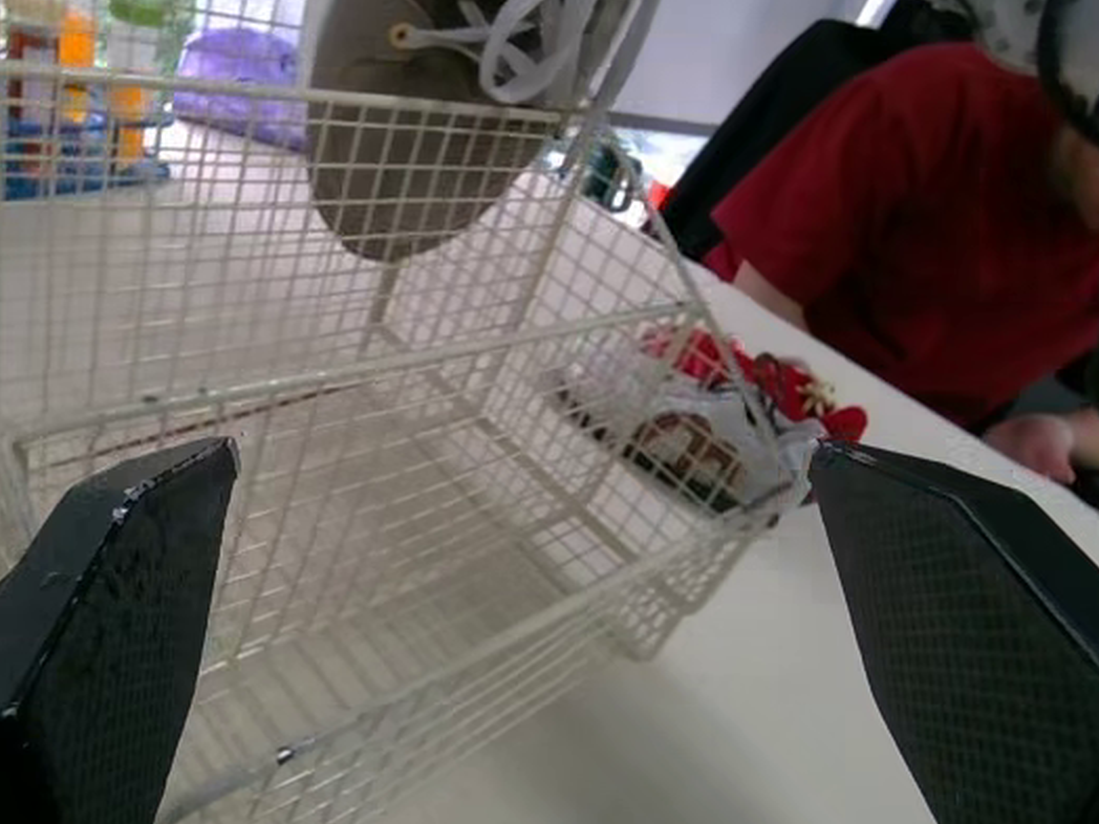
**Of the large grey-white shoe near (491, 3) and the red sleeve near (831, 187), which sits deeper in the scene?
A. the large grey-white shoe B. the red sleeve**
B. the red sleeve

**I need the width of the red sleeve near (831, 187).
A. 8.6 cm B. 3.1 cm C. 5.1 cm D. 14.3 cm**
D. 14.3 cm

